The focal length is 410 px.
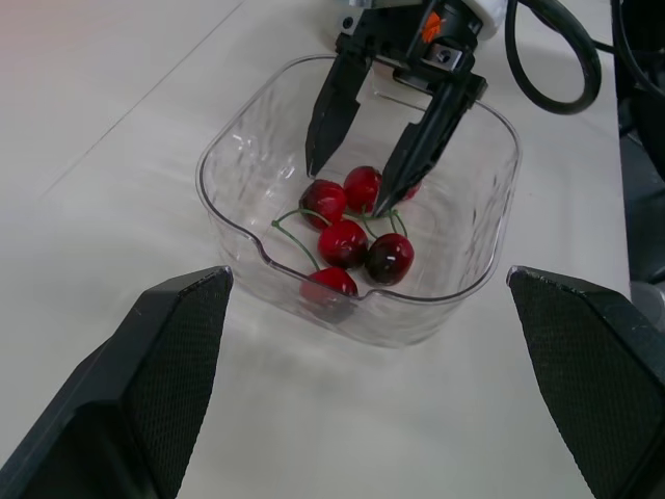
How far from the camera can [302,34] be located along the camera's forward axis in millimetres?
401

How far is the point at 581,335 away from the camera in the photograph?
0.074m

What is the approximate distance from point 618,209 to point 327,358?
0.262m

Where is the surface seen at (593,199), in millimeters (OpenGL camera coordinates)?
(205, 39, -322)

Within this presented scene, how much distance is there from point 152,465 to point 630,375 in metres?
0.074

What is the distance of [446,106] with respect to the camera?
0.190 meters

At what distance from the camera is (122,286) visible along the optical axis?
234 millimetres

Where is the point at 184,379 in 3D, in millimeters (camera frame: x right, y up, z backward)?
(-27, -23, -72)

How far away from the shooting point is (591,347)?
0.232 ft

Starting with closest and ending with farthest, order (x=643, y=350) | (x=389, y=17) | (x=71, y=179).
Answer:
(x=643, y=350)
(x=389, y=17)
(x=71, y=179)

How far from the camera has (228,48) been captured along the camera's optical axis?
37.7 centimetres

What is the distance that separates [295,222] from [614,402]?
8.81 inches

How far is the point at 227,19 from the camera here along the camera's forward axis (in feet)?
1.321

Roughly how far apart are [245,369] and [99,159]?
0.187 meters

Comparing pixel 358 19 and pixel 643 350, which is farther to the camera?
pixel 358 19

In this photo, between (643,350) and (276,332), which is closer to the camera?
(643,350)

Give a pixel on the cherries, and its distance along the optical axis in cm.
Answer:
(343, 240), 24.0 cm

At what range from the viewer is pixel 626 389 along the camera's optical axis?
6.2cm
